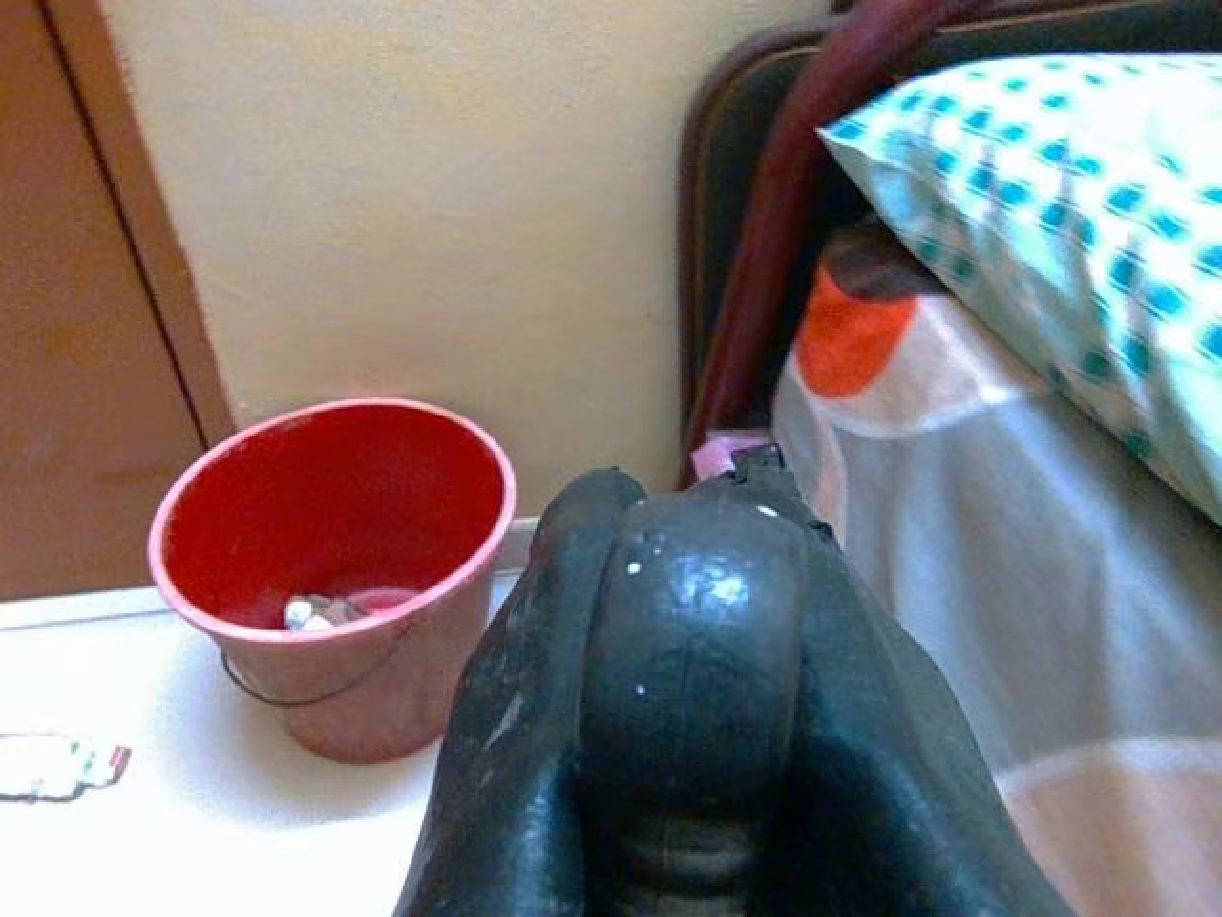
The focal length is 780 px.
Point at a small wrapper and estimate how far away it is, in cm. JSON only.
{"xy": [50, 763], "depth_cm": 74.6}
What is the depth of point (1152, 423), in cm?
33.4
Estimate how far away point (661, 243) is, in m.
0.707
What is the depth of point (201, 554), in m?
0.687
